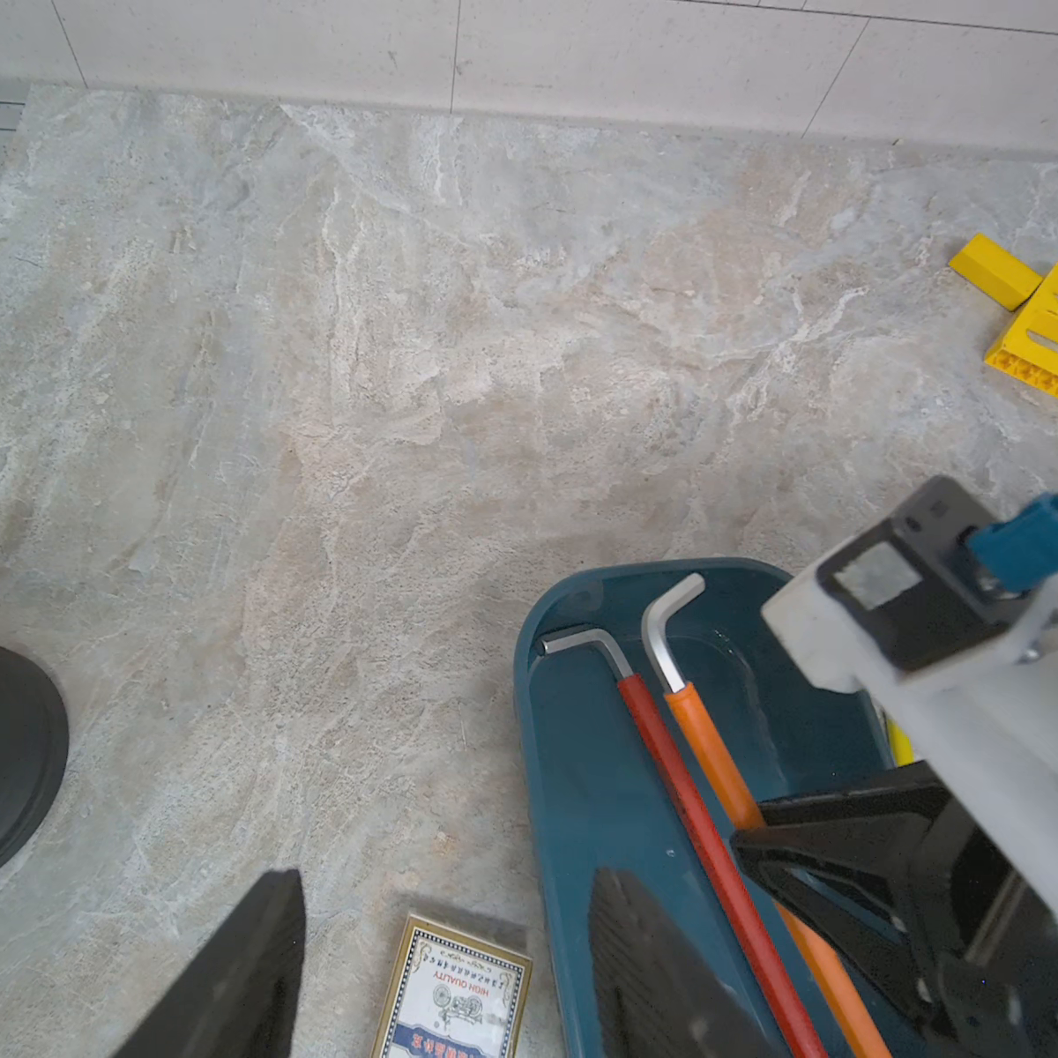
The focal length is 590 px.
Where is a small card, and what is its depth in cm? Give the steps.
Pixel: (460, 982)
Endpoints: (392, 986), (519, 1019)
Size in pixels = √((519 - 392)² + (1019 - 986)²) = 131 px
Actual size ≈ 5.6 cm
Depth = focal length × actual size / size in pixels = 590 × 5.6 / 131 = 25.2 cm
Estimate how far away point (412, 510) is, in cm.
35.3
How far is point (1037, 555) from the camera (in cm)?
13.2
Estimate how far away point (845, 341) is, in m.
0.423
